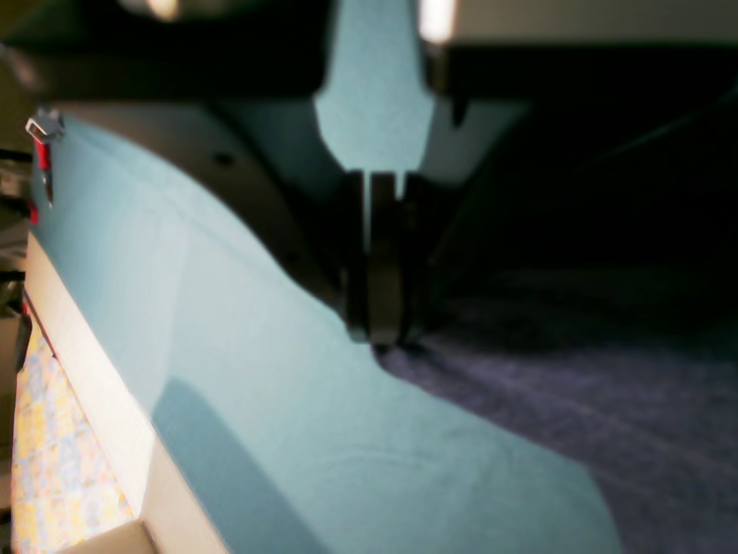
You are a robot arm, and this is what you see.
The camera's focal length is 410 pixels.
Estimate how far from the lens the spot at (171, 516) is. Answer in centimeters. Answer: 42.6 cm
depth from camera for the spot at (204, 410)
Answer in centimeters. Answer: 37.3 cm
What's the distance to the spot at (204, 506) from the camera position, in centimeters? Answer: 37.8 cm
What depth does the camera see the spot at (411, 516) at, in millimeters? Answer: 224 mm
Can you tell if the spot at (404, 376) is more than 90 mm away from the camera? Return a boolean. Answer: True
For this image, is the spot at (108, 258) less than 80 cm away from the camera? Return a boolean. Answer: True
